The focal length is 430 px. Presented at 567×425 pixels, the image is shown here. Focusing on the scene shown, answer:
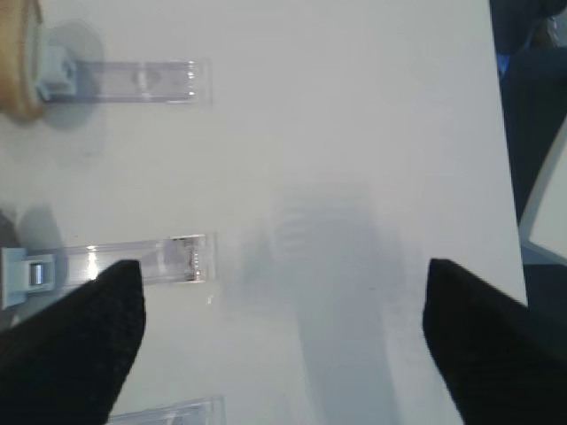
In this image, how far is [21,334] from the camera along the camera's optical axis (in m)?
0.079

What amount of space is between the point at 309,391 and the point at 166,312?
0.428 feet

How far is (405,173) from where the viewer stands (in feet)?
1.265

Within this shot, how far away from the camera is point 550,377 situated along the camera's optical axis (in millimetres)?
68

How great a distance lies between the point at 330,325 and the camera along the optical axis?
14.13 inches

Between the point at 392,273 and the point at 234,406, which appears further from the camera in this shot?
the point at 392,273

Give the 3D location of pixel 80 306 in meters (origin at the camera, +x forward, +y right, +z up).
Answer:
(0.090, -0.043, -0.022)

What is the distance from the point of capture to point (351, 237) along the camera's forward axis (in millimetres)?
371

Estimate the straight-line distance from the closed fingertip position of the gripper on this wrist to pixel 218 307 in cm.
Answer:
23.9

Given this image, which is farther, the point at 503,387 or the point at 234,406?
the point at 234,406

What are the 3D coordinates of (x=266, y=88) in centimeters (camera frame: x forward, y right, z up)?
(37.6, -1.7, 9.6)

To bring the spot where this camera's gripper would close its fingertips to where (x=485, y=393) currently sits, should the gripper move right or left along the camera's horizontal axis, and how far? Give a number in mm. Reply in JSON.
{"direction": "right", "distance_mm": 42}

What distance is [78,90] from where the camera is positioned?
13.81 inches

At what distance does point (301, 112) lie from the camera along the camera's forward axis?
37.8 cm

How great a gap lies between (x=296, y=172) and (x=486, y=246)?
7.22 inches

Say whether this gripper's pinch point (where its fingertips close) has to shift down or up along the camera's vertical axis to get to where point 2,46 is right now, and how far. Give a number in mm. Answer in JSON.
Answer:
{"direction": "up", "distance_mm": 117}

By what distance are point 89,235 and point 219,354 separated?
0.453 feet

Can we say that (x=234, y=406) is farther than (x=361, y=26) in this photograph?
No

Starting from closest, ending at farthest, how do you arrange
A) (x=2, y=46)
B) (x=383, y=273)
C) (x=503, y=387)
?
(x=503, y=387) → (x=2, y=46) → (x=383, y=273)

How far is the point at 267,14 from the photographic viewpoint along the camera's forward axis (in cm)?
38.5

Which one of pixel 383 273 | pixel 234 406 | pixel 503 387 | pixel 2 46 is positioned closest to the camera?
pixel 503 387

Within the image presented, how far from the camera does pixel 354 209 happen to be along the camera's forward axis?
1.228 ft

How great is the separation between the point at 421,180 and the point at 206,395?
254mm

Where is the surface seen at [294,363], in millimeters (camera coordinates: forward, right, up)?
(351, 7, -133)

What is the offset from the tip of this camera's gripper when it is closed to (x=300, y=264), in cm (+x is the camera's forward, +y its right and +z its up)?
(23.9, 1.3, -3.0)

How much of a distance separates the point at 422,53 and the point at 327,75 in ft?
0.309

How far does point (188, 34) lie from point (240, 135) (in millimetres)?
97
